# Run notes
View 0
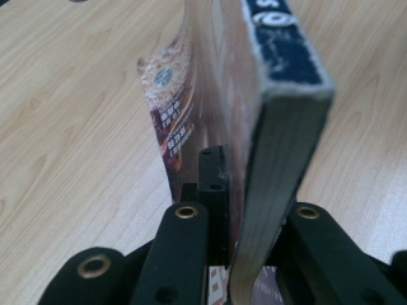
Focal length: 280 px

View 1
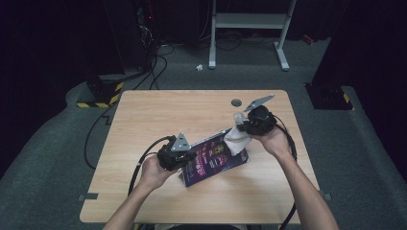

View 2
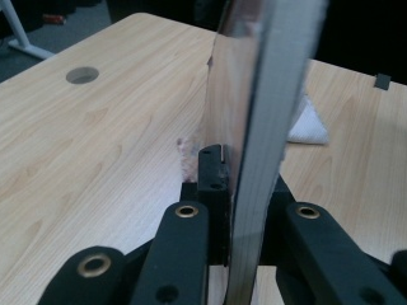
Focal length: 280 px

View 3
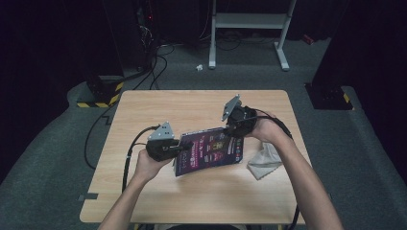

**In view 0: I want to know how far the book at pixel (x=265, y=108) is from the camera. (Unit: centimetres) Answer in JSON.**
{"value_cm": 4.0}

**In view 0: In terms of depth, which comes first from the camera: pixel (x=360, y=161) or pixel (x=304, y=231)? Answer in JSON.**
{"value": "pixel (x=304, y=231)"}

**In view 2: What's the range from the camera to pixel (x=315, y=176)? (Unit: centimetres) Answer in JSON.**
{"value_cm": 31.4}

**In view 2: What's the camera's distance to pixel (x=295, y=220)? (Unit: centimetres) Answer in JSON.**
{"value_cm": 7.1}

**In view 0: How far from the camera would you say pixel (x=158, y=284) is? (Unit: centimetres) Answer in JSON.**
{"value_cm": 5.1}

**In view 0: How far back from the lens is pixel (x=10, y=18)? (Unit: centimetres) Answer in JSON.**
{"value_cm": 36.3}

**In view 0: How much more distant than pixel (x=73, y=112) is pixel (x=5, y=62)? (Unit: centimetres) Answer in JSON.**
{"value_cm": 4.5}

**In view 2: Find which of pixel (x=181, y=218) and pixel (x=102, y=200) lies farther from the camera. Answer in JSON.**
{"value": "pixel (x=102, y=200)"}

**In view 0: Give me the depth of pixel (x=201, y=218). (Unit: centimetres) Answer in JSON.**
{"value_cm": 7.2}

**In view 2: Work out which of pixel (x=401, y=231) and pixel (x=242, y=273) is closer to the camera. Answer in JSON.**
{"value": "pixel (x=242, y=273)"}

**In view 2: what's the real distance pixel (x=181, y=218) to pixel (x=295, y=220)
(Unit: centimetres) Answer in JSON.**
{"value_cm": 2.9}

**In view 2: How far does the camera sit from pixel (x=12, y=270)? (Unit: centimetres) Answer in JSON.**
{"value_cm": 23.3}

